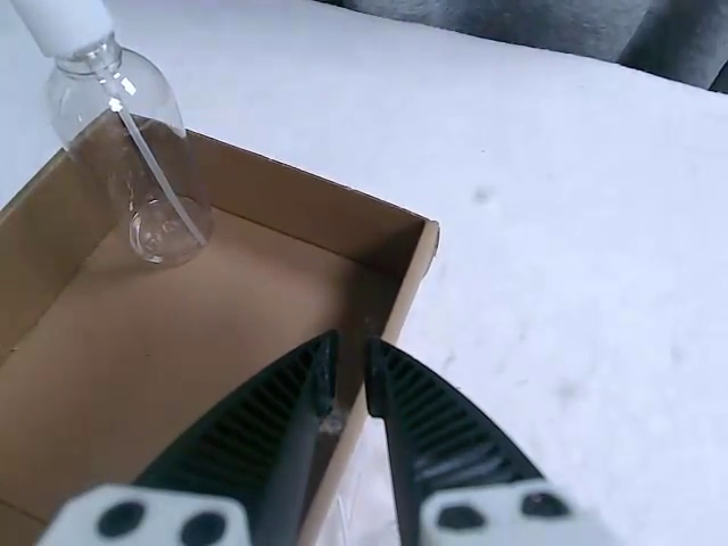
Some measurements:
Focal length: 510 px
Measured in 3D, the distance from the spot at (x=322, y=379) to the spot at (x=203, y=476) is 4.2 centimetres.
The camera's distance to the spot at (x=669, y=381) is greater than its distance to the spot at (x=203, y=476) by 17.3 centimetres.
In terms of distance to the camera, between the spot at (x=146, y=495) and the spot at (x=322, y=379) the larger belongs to the spot at (x=322, y=379).
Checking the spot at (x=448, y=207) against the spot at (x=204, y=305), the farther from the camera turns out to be the spot at (x=448, y=207).
